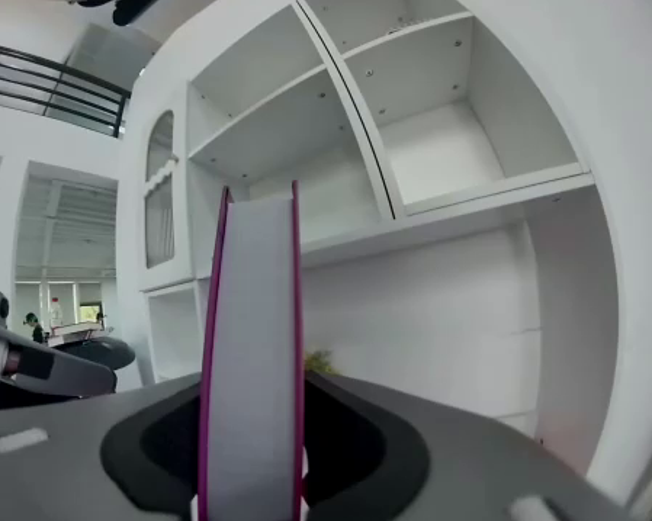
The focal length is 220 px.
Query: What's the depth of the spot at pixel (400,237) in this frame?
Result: 35.2 cm
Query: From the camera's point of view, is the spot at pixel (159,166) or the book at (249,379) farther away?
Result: the spot at pixel (159,166)
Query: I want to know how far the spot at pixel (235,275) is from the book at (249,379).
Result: 4.1 cm
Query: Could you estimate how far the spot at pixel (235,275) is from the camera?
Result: 8.3 cm
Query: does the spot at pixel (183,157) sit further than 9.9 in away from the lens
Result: yes
